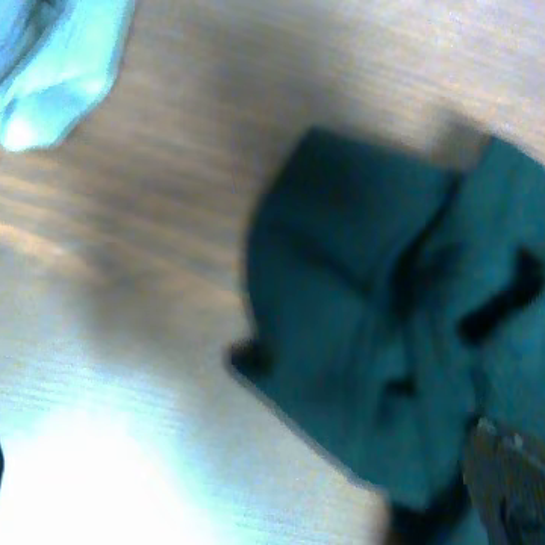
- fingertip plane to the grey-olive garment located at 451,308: 5.0 in
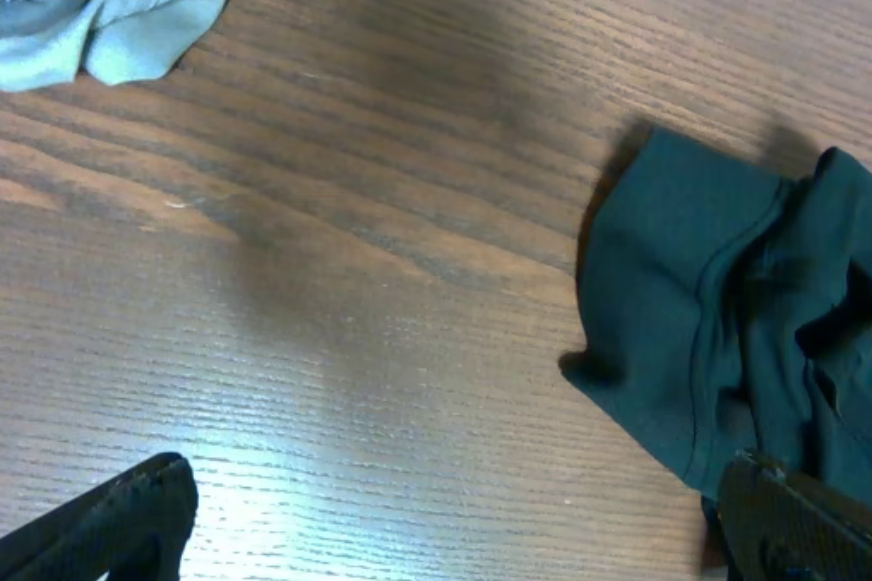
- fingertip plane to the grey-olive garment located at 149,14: 5.5 in
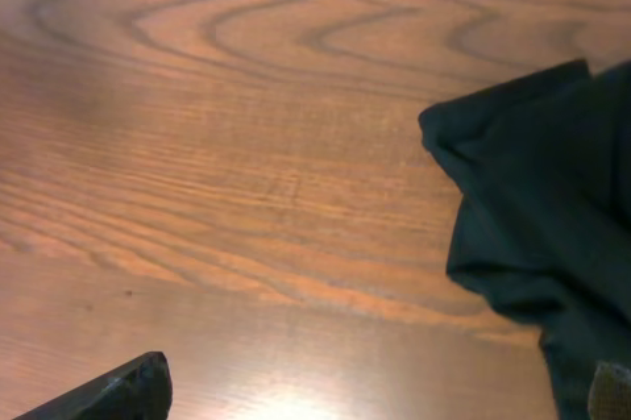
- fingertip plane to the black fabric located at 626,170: 9.6 in
